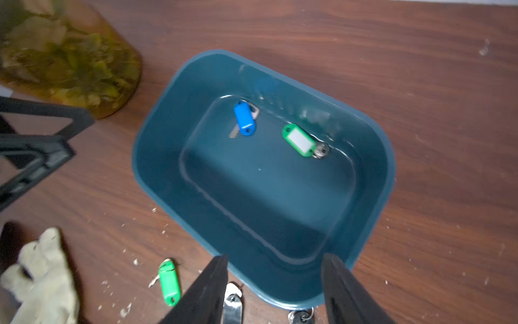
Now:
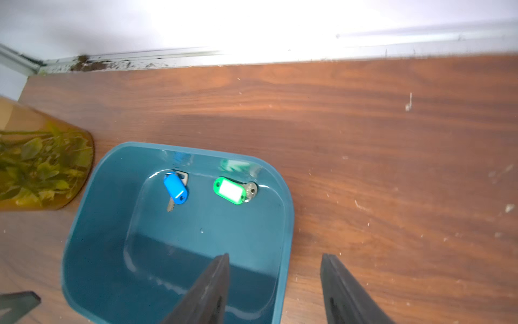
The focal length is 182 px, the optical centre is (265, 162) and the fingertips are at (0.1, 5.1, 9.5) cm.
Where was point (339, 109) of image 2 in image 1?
[409, 47]
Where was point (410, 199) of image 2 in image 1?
[472, 136]
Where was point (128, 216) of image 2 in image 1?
[190, 129]
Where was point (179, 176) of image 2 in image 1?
[250, 108]
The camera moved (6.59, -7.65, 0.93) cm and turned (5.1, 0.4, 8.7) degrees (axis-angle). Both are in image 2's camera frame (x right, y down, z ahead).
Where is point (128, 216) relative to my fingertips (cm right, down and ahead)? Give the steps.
In image 1: (190, 129)
Lens distortion: small, but non-square pixels can throw off triangulation
Depth by eye ≈ 25.2 cm
Right of the camera ≈ -19.1 cm
Down from the camera ≈ 7.1 cm
From the fingertips = (right, down, depth) − fingertips = (-19.1, 7.1, 25.2) − (0.1, 5.1, 9.5) = (-19.2, 2.0, 15.7) cm
Between the fingers? no
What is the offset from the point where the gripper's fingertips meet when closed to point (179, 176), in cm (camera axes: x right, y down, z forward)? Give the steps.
In image 1: (250, 108)
Lens distortion: small, but non-square pixels can throw off triangulation
Depth by eye ≈ 26.1 cm
Right of the camera = (x − centre x) × depth / focal length = (179 − 265) × 26.1 / 182 = -12.3 cm
Down from the camera = (y − centre y) × depth / focal length = (176 − 162) × 26.1 / 182 = 2.0 cm
From the fingertips = (right, down, depth) − fingertips = (-12.3, 2.0, 26.1) − (0.1, 5.1, 9.5) = (-12.4, -3.1, 16.6) cm
Between the fingers? no
